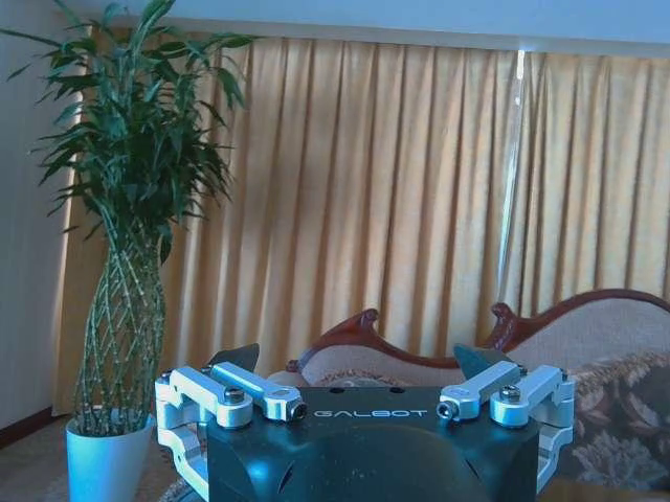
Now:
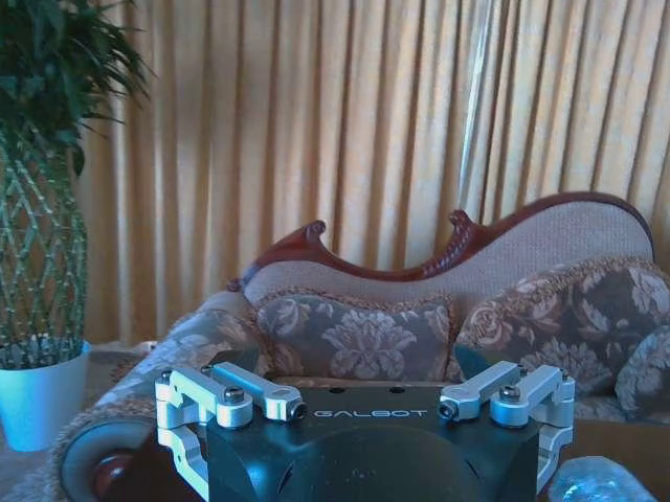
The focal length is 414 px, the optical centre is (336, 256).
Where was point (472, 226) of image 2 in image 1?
[514, 318]
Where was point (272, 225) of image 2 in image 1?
[322, 310]
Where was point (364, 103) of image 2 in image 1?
[410, 204]
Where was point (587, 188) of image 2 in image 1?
[622, 285]
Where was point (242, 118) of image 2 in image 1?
[301, 215]
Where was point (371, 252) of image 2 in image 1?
[414, 339]
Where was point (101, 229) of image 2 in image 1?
[167, 308]
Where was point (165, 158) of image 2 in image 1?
[231, 247]
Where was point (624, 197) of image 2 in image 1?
[660, 295]
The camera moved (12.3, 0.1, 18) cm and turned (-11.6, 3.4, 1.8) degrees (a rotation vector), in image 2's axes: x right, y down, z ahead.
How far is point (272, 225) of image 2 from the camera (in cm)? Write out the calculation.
In image 1: (322, 310)
Lens distortion: small
Corrected for the turn = (322, 310) rotated by (11.6, -3.4, -1.8) degrees = (298, 227)
Shift in x = 298 - 272 = 26 px
Pixels from centre = 298 - 336 = -38 px
Depth = (focal length * move right - pixels from centre * move ahead) / shift = (414 * 12.3 - (-38) * 18) / 26 = (5092.2 - (-684)) / 26 = 5776.2 / 26 = 222.2 cm
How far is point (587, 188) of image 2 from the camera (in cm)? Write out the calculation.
In image 1: (622, 285)
Lens distortion: small
Corrected for the turn = (622, 285) rotated by (11.6, -3.4, -1.8) degrees = (589, 193)
Shift in y = 193 - 188 = 5 px, too small to triangulate
Depth ~ 215.0 cm
